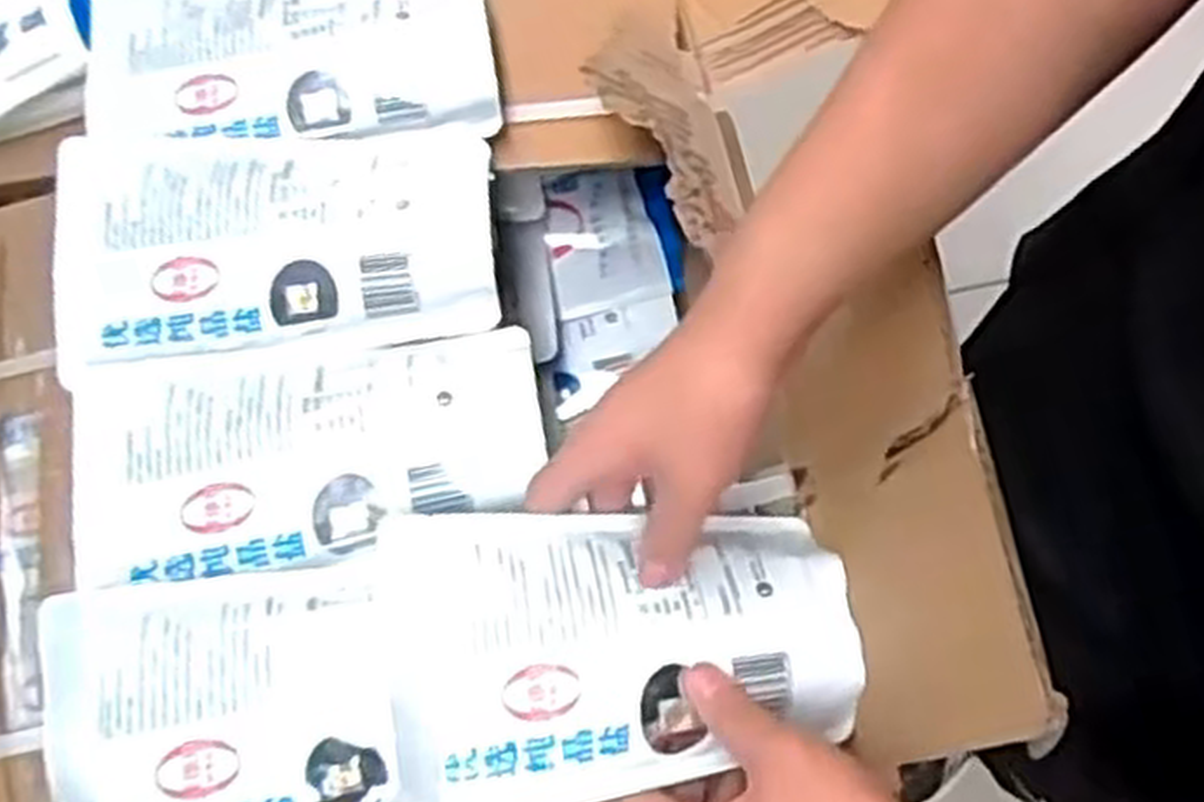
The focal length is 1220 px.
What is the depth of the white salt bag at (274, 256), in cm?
58.6
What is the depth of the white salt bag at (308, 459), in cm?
54.9
